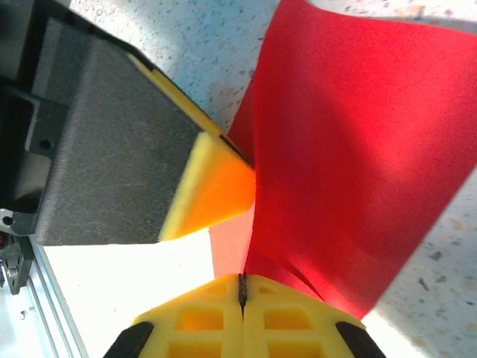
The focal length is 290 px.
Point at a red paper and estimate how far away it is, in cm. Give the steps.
Position in the image: (361, 104)
Edge pixels: (302, 286), (399, 21)
Size in the image = sqrt((399 - 302)^2 + (286 - 21)^2) = 282 px
Actual size ≈ 10.3 cm
Distance = focal length * actual size / size in the image = 290 * 10.3 / 282 = 10.6 cm
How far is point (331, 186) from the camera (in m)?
0.11
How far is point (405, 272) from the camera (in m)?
0.10
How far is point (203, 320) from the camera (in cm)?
7.1
